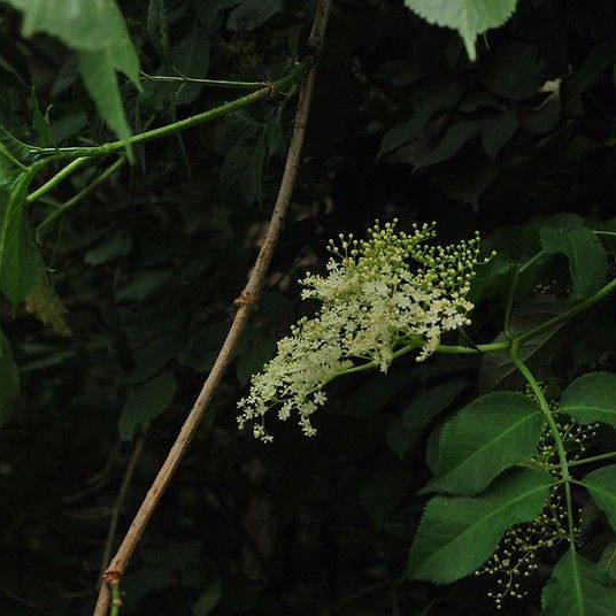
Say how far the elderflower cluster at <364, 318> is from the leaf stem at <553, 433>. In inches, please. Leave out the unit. 4.3
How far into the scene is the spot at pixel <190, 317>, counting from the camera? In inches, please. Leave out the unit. 47.0
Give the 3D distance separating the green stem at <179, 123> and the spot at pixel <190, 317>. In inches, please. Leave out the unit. 13.7
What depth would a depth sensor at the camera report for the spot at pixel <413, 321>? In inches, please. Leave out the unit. 31.6
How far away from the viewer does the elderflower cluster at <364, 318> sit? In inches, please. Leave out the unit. 31.7
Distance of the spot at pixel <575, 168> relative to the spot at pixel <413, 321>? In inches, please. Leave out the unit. 15.5
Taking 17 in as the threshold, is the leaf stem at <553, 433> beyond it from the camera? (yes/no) yes
